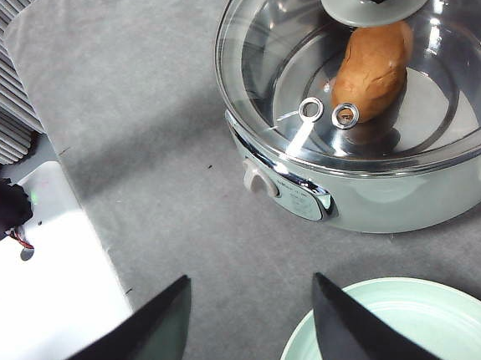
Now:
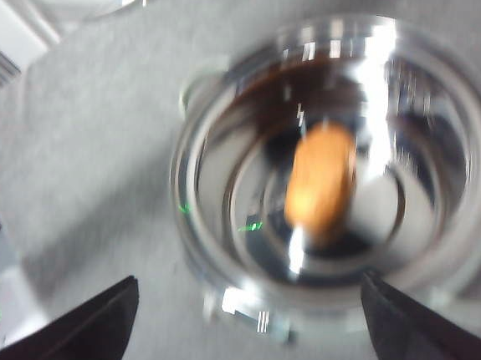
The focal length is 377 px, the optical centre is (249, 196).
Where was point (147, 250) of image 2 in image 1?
[185, 149]
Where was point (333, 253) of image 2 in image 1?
[374, 150]
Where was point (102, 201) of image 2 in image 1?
[141, 102]
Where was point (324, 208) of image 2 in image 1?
[375, 92]
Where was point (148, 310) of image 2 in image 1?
[184, 201]
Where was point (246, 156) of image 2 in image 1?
[293, 52]
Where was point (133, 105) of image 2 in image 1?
[175, 11]
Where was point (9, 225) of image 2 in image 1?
[49, 121]
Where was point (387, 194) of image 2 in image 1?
[436, 95]
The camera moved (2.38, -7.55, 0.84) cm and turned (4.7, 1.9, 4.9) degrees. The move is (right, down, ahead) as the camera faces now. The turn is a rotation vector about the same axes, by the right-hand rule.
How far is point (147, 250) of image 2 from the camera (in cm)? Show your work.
Same point in image 1: (185, 149)
Lens distortion: small
With the camera's turn undone = (185, 149) rotated by (-4.7, -1.9, -4.9) degrees = (170, 186)
Shift in y = 186 - 250 = -64 px
Pixels from centre = 186 - 196 = -10 px
Depth = (focal length * move down - pixels from centre * move ahead) / shift = (377 * (-7.55) - (-10) * 0.84) / (-64) = (-2846.35 - (-8.4)) / (-64) = -2837.95 / (-64) = 44.3 cm
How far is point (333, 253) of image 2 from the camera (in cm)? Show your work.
Same point in image 1: (374, 150)
Lens distortion: small
With the camera's turn undone = (374, 150) rotated by (-4.7, -1.9, -4.9) degrees = (356, 172)
Shift in y = 172 - 253 = -81 px
Pixels from centre = 172 - 196 = -24 px
Depth = (focal length * move down - pixels from centre * move ahead) / shift = (377 * (-7.55) - (-24) * 0.84) / (-81) = (-2846.35 - (-20.16)) / (-81) = -2826.19 / (-81) = 34.9 cm
